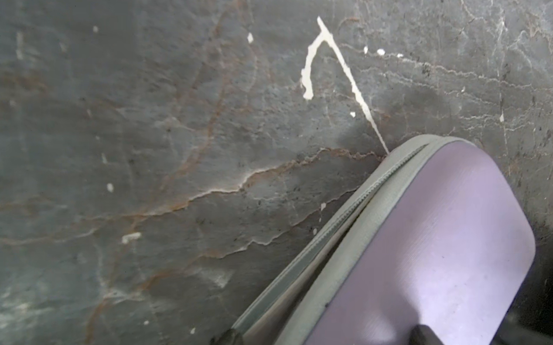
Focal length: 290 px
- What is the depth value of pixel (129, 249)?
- 9 centimetres
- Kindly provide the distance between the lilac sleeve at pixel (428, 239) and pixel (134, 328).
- 10 centimetres
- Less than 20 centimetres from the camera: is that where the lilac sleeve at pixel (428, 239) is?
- yep
